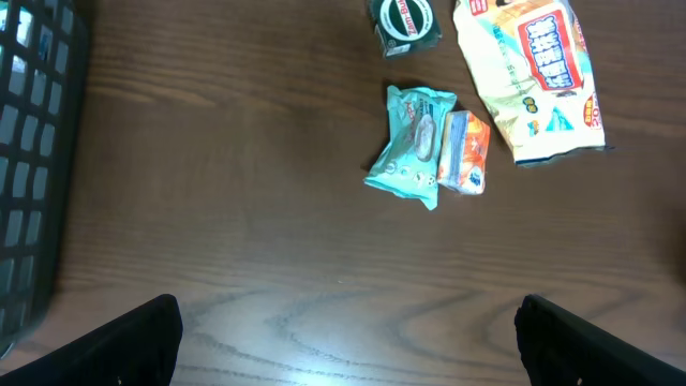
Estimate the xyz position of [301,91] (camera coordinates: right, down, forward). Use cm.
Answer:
(-4.6, -10.6, 36.2)

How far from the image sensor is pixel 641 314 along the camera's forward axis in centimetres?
38.2

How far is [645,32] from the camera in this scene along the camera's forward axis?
0.42m

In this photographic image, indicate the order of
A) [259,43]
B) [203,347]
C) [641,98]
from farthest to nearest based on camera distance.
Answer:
1. [641,98]
2. [259,43]
3. [203,347]

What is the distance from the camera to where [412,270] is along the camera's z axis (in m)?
0.36

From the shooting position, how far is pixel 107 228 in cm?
32.8

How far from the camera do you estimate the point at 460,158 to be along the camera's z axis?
1.084ft

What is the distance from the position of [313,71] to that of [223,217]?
17.6cm

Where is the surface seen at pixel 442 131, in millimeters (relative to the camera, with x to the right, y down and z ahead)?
(96, -61, 344)

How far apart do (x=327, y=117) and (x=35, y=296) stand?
303 mm

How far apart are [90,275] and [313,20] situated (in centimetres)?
33.5

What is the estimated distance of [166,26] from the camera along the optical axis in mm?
352

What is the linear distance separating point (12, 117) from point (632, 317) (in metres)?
0.60

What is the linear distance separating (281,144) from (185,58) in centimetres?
13.0

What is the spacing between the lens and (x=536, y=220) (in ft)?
1.25

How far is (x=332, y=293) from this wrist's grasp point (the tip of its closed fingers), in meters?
0.26

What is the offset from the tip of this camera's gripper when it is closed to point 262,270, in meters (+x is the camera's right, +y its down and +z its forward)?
(-0.081, 0.042, 0.246)

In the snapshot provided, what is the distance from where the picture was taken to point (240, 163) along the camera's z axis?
13.72 inches

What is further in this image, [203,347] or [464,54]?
[464,54]

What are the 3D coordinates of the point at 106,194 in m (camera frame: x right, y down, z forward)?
(-0.229, 0.001, 0.331)

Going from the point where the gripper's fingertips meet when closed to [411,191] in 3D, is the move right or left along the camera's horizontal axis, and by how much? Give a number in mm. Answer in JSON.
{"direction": "right", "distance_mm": 65}

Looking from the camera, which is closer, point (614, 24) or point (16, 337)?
point (16, 337)

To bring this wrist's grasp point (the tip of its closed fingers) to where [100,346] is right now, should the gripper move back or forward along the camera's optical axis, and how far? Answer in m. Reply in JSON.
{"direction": "back", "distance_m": 0.026}

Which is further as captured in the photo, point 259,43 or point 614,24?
point 614,24

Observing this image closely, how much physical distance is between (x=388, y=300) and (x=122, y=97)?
1.095 feet

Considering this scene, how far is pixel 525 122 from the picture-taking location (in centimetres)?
33.8

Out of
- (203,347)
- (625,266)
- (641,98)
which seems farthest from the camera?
(641,98)
